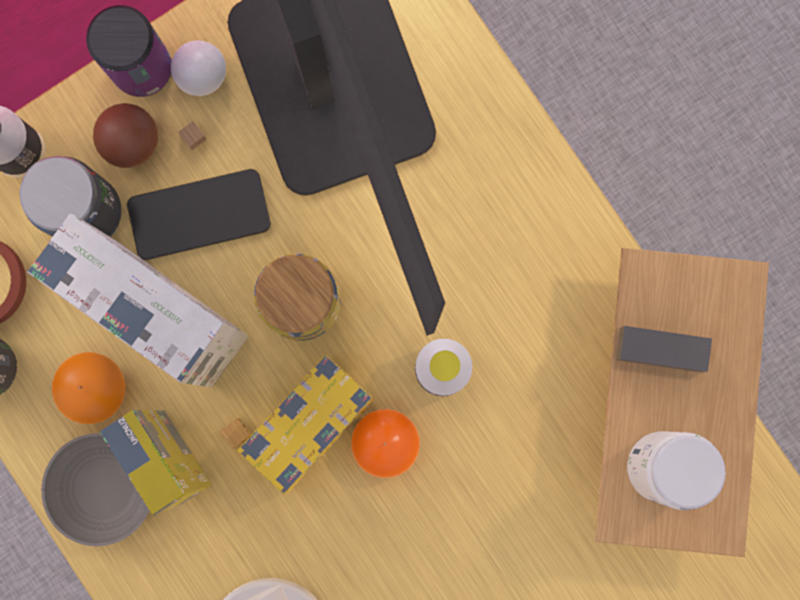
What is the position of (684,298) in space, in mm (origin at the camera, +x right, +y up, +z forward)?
(274, 1, 1388)

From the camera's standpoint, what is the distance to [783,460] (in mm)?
1488

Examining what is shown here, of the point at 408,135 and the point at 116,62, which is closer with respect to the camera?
the point at 116,62

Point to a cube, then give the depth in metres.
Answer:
(192,135), 1.497 metres

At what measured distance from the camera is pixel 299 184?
1503mm

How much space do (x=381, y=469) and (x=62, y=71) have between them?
108.7 centimetres

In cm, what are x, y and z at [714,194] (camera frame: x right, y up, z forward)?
(50.3, 16.9, 230.2)

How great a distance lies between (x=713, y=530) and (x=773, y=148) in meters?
1.088

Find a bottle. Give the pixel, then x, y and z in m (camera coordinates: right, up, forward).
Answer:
[443, 367], at (0.042, -0.065, 1.381)

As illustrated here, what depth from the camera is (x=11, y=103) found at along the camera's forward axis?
223.0 centimetres

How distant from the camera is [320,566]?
1.481 m

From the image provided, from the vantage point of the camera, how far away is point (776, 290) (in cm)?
228.9

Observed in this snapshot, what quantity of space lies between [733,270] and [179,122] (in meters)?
0.591

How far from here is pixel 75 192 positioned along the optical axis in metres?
1.385

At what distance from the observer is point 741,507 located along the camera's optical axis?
137.2 cm

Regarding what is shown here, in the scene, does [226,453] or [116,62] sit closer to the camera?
[116,62]

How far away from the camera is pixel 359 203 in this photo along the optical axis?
1.511 meters

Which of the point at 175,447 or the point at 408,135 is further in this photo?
the point at 408,135

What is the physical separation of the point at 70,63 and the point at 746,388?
127.9cm
